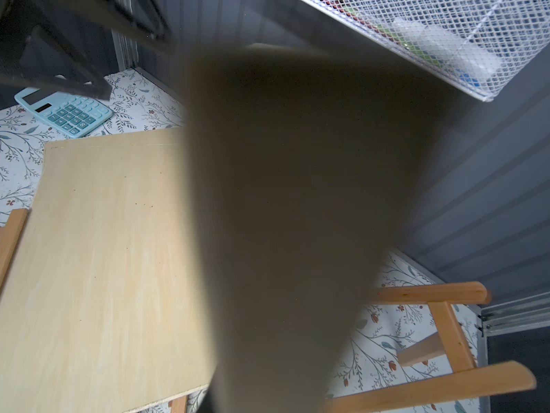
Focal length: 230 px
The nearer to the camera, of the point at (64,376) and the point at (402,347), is the point at (64,376).
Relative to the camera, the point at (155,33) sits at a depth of 135 millimetres.
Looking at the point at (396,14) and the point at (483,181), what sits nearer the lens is the point at (396,14).
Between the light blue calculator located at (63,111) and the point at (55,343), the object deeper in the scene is the light blue calculator located at (63,111).
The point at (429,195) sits 500 millimetres from the camera.
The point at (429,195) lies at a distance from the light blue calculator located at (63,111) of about 816 millimetres.
